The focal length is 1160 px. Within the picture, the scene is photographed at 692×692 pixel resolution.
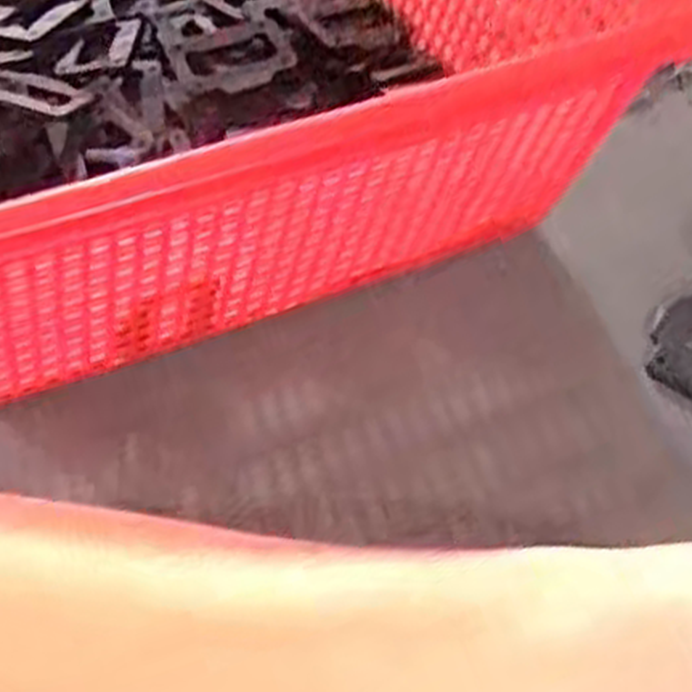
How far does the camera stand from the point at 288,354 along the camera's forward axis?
0.436 m

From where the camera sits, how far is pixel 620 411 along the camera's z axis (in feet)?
1.461

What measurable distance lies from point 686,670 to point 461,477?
149mm

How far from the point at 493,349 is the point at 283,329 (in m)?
0.080

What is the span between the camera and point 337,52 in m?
0.526

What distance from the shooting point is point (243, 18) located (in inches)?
20.51

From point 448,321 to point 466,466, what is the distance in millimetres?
57

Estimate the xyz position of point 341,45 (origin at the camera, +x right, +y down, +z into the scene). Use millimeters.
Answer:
(-3, -137, 529)

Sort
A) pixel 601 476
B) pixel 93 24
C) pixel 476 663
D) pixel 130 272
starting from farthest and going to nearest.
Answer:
pixel 93 24, pixel 601 476, pixel 130 272, pixel 476 663

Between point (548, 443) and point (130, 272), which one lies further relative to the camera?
point (548, 443)

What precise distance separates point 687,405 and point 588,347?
4.1cm

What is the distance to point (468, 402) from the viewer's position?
43.4cm

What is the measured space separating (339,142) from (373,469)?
133mm

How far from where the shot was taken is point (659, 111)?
1.829ft

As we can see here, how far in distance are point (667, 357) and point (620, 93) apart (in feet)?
0.345

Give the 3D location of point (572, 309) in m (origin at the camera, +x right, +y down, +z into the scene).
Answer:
(0.086, -0.015, 0.463)

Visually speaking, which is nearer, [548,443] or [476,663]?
[476,663]

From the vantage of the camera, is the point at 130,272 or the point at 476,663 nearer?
the point at 476,663

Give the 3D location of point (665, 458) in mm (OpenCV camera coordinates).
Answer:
(114, 40, 438)

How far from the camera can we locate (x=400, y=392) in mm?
430

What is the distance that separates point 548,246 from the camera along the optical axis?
47.4 cm

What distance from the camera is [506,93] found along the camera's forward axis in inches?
14.12

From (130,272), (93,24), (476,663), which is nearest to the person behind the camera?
(476,663)
